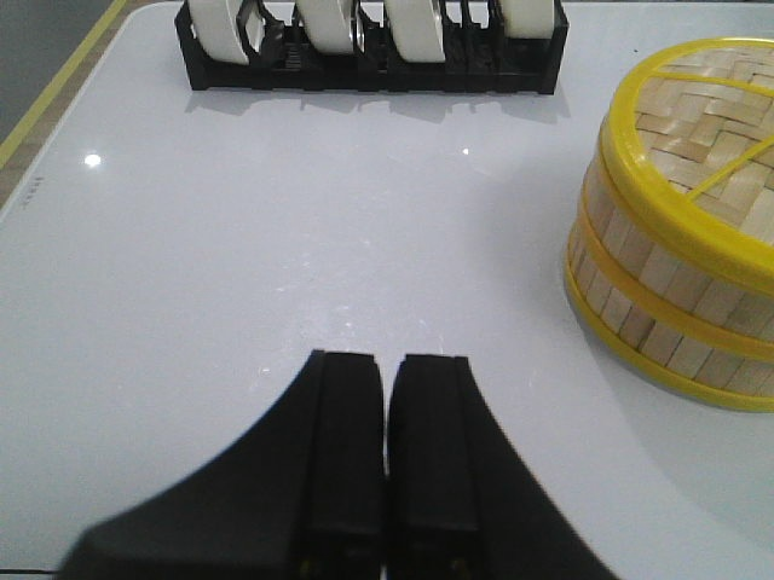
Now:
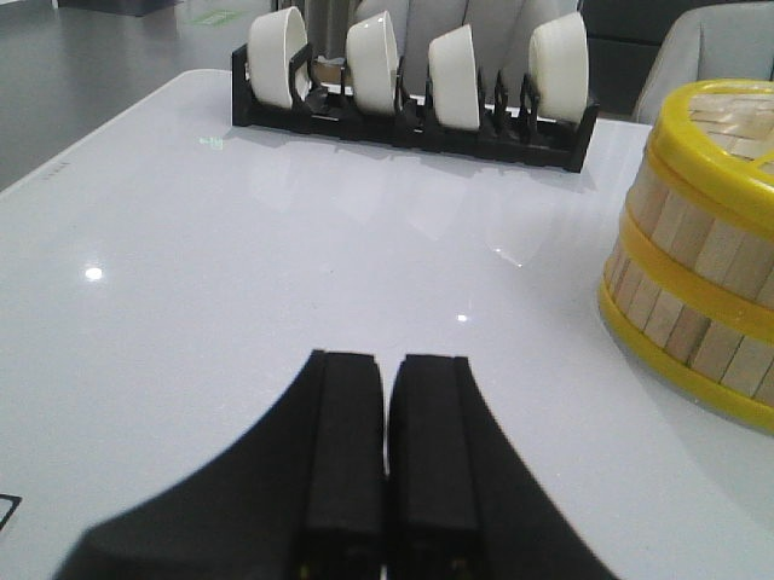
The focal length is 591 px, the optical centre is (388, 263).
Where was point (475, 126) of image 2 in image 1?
[441, 59]
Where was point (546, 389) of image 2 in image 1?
[512, 387]
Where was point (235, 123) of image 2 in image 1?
[194, 88]
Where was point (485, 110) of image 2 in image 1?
[452, 25]
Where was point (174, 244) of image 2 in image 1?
[163, 269]
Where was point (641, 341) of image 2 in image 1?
[598, 324]
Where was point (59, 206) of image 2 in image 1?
[47, 238]
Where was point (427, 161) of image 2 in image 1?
[396, 105]
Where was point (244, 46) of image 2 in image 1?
[186, 8]
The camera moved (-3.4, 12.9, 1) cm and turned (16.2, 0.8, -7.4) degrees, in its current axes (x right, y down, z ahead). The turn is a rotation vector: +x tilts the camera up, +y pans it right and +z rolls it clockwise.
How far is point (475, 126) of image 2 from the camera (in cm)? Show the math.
Match in image 1: (441, 59)
Lens distortion: small
Without the rotation = (441, 59) rotated by (-16.2, -0.8, 7.4) degrees = (444, 241)
Disparity in y = 241 - 126 = 115 px
Pixels from centre = 241 - 263 = -22 px
Depth = (focal length × move down - pixels from centre × move ahead) / disparity = (591 × 12.9 - (-22) × 1) / 115 = (7623.9 - (-22)) / 115 = 7645.9 / 115 = 66.5 cm
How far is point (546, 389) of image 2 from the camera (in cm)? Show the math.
Match in image 1: (512, 387)
Lens distortion: small
Without the rotation = (512, 387) rotated by (-16.2, -0.8, 7.4) degrees = (486, 594)
Disparity in y = 594 - 389 = 205 px
Pixels from centre = 594 - 263 = 331 px
Depth = (focal length × move down - pixels from centre × move ahead) / disparity = (591 × 12.9 - 331 × 1) / 205 = (7623.9 - 331) / 205 = 7292.9 / 205 = 35.6 cm
